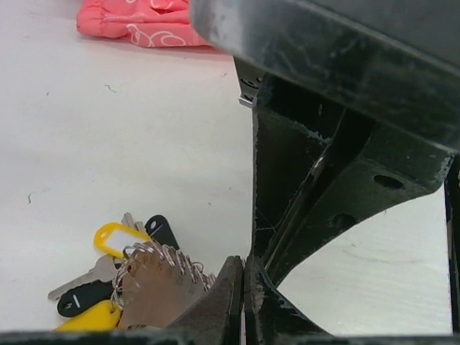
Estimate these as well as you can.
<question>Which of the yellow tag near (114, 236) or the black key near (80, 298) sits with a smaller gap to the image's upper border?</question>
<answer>the yellow tag</answer>
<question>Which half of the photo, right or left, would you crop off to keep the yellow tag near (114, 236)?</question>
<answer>right</answer>
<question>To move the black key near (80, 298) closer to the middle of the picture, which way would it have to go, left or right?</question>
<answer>right</answer>
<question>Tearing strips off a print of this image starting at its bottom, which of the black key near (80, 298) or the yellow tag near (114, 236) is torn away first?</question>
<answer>the black key</answer>
